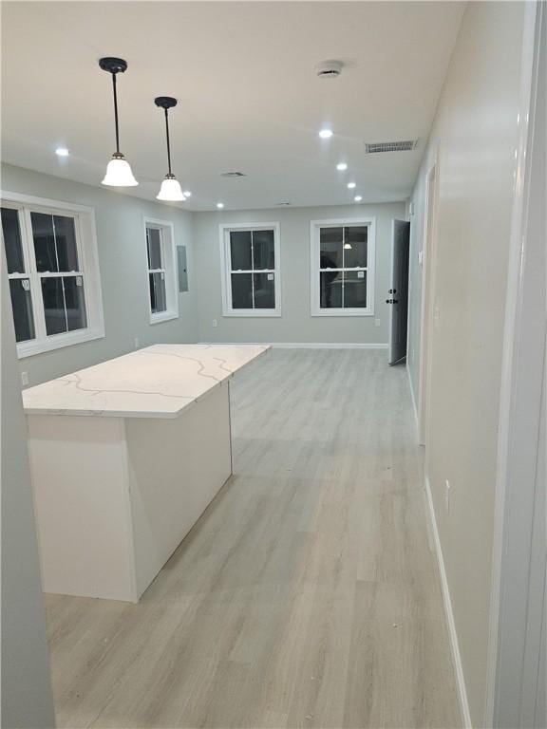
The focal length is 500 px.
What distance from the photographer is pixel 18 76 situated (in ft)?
8.44

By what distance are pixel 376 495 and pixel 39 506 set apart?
1.97 m

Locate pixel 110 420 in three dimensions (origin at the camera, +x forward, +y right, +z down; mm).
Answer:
(2090, -683, 233)

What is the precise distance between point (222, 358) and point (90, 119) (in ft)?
5.98

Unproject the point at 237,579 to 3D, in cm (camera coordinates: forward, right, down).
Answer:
(236, -17, 102)

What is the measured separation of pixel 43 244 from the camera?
17.2 feet

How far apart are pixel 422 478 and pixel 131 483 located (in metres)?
2.05

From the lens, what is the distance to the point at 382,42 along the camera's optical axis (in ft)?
7.31

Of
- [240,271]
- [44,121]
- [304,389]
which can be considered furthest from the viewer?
[240,271]

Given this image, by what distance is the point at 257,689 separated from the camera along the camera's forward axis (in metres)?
1.75

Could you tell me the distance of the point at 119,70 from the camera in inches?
96.3

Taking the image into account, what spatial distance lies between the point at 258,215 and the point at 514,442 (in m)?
7.91

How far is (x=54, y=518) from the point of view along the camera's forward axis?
2252mm

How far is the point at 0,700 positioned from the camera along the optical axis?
3.22 feet

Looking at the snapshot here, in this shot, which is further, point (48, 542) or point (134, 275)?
point (134, 275)

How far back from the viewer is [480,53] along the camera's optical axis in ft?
5.31

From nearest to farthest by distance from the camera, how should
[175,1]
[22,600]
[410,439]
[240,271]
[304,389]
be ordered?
1. [22,600]
2. [175,1]
3. [410,439]
4. [304,389]
5. [240,271]

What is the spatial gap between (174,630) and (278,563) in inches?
25.0

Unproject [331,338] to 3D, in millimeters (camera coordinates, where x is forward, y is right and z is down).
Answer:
(8570, 1004, -449)

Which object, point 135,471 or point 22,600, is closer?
point 22,600

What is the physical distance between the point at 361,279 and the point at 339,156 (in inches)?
157

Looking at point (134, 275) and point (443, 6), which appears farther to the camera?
point (134, 275)

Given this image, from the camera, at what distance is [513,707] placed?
3.82 feet
